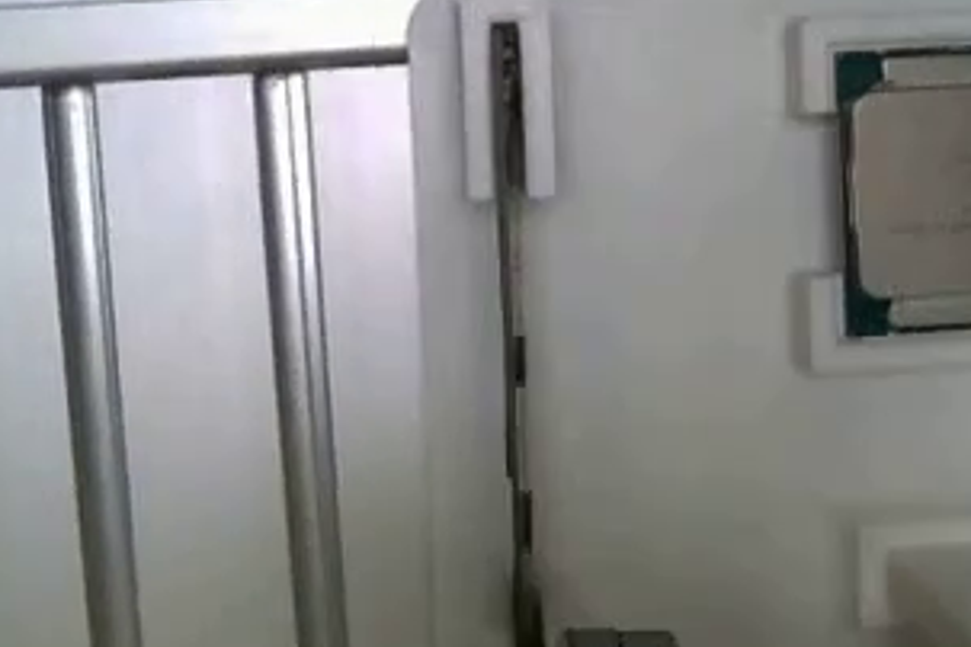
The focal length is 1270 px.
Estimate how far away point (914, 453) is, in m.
0.242
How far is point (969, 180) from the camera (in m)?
0.228
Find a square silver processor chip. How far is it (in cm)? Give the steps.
Position in the image: (959, 168)
Edge pixels: (964, 84), (964, 325)
Apparent span = 325 − 84 = 241 px
Real span ≈ 4.4 cm
Distance from the camera = focal length × real span ÷ apparent span = 1270 × 4.4 ÷ 241 = 23.2 cm
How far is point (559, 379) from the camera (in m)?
0.237
